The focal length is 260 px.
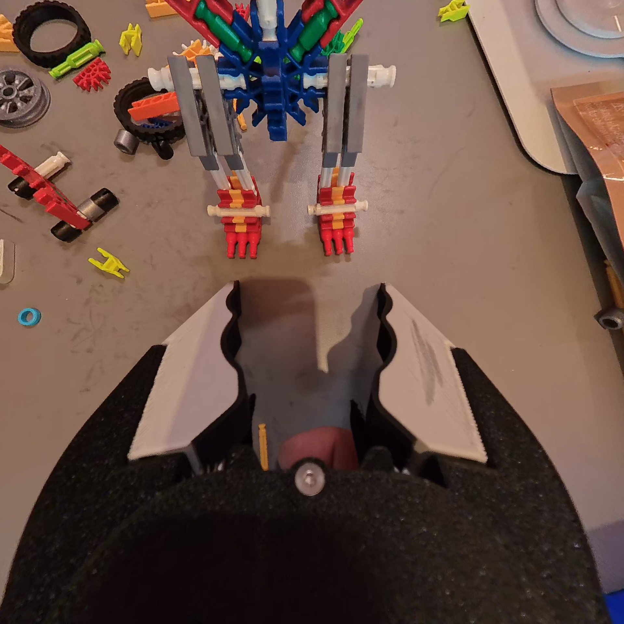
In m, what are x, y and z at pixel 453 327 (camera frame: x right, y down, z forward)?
(0.081, 0.009, 0.149)

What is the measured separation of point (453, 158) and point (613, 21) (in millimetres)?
139

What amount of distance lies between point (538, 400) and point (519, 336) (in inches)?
1.40

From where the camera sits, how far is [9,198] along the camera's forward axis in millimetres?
156

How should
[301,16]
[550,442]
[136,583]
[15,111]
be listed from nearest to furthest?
[136,583]
[301,16]
[550,442]
[15,111]

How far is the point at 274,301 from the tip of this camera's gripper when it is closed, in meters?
0.02

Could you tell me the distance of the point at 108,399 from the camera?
0.07 metres

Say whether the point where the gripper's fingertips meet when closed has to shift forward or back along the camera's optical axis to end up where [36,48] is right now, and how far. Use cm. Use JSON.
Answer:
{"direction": "forward", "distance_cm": 2.0}

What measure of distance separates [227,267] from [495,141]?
188 mm

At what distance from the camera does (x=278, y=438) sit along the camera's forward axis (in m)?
0.14

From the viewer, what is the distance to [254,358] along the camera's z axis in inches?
5.70

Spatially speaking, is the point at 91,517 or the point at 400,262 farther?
the point at 400,262

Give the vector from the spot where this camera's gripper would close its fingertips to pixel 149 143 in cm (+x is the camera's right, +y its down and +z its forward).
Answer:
(-10.2, -9.0, 1.1)

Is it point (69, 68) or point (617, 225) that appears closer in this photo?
point (617, 225)

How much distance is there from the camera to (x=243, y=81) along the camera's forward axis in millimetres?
92

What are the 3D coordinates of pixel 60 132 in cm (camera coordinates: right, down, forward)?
(-15.7, -11.2, 16.4)

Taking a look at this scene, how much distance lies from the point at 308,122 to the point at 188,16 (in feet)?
0.35

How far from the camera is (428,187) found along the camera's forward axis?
0.16 metres

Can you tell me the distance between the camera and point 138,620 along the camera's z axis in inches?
1.42

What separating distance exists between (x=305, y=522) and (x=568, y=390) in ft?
0.57

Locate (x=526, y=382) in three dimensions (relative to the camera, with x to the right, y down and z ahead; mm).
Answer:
(119, 39, 145)

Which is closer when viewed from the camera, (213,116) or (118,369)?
(213,116)

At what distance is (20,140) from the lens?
0.16 meters

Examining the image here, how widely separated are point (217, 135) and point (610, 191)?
0.20 meters

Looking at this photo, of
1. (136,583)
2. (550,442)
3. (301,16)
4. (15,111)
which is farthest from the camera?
(15,111)

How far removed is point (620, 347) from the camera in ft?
0.49

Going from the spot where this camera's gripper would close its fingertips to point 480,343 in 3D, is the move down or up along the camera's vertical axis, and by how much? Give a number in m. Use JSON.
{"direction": "down", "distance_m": 0.032}
